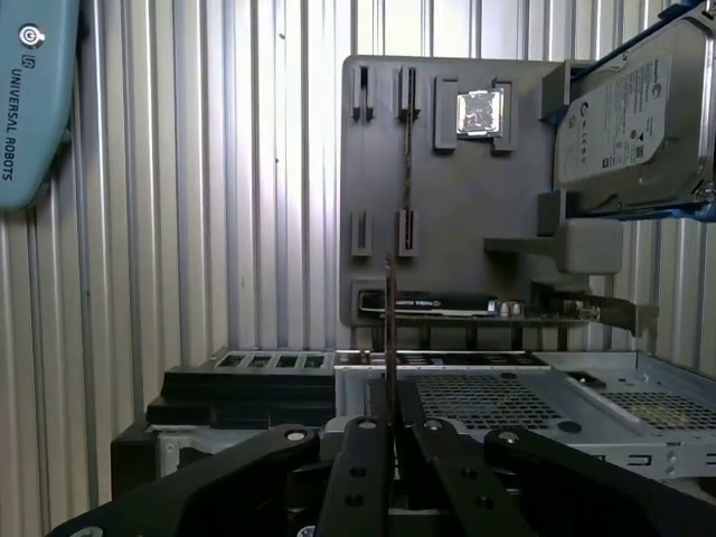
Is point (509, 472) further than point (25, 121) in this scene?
No

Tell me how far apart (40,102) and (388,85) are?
9.89 inches

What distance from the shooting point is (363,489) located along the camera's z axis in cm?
8.5

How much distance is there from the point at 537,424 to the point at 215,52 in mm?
345

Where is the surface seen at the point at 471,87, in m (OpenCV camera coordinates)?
(0.088, -0.145, 0.342)

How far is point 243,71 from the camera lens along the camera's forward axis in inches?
13.61

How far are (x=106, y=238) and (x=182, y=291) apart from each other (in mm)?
74

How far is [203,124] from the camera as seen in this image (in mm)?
347

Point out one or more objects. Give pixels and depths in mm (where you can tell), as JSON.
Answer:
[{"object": "ram", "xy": [391, 324]}, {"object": "expansion card", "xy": [431, 305], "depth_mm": 284}, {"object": "hard drive", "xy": [631, 124], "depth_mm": 258}]

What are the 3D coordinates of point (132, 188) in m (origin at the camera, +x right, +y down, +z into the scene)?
(-0.180, -0.068, 0.349)

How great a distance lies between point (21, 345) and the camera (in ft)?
1.162

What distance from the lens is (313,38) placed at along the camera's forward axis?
346 millimetres

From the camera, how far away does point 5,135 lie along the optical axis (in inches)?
12.16

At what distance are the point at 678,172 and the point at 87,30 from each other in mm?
413

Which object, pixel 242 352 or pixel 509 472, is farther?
pixel 242 352

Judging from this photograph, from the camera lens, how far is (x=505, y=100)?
0.338 metres

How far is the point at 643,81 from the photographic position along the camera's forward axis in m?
0.249

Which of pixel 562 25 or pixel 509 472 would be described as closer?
pixel 509 472
